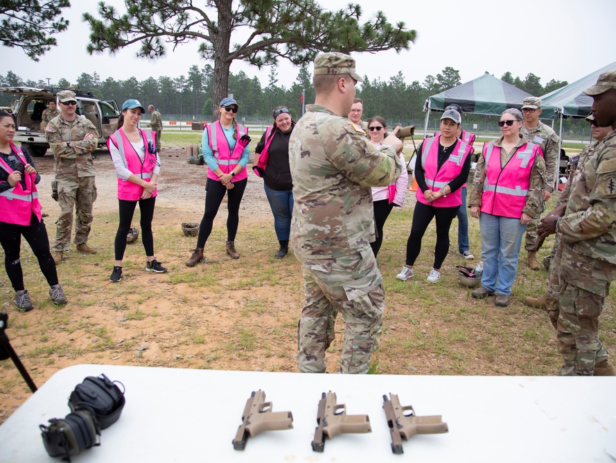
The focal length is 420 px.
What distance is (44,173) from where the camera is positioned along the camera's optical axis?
39.9 feet

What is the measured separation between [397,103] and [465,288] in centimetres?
5716

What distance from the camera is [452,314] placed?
4145mm

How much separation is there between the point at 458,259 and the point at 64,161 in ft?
17.8

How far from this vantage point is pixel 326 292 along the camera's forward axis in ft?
7.50

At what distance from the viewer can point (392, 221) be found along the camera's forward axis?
7838 millimetres

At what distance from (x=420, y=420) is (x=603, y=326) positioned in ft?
11.8

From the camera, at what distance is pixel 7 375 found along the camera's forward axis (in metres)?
3.13

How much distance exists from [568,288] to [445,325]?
59.2 inches

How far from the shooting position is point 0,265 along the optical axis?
17.5 feet

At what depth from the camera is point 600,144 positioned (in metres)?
2.39

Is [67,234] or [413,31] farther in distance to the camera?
[413,31]

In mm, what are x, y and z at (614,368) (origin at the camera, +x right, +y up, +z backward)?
(2020, -899, -2675)

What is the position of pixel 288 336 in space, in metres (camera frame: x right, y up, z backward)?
(-0.17, -0.92, -3.69)

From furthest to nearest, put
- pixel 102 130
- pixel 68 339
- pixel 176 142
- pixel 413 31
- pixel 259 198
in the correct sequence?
1. pixel 176 142
2. pixel 102 130
3. pixel 413 31
4. pixel 259 198
5. pixel 68 339

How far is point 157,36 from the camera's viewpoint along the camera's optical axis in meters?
13.1

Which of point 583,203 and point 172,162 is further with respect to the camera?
point 172,162

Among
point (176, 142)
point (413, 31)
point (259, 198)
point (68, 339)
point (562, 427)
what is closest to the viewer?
point (562, 427)

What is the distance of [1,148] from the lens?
3.89m

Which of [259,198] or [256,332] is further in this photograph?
[259,198]

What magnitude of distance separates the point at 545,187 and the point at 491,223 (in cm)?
81

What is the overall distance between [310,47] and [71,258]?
9.90 meters

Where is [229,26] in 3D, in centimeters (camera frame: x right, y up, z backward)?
(-247, 642, -1321)
